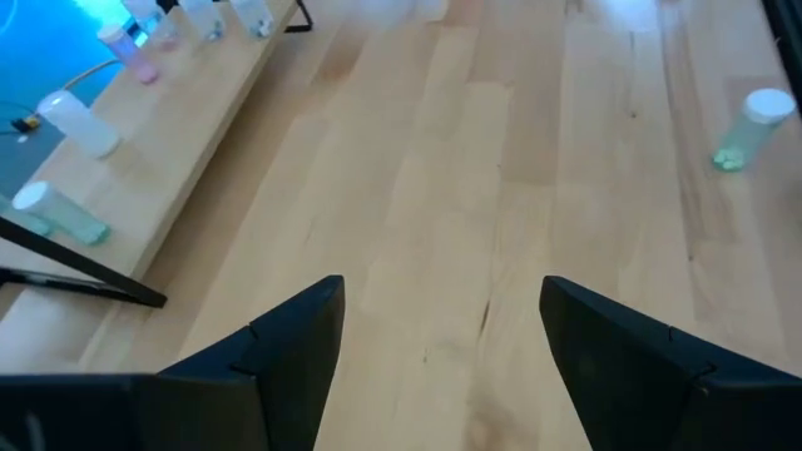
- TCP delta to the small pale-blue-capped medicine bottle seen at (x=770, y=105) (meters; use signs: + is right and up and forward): (0.238, 0.041, 0.190)
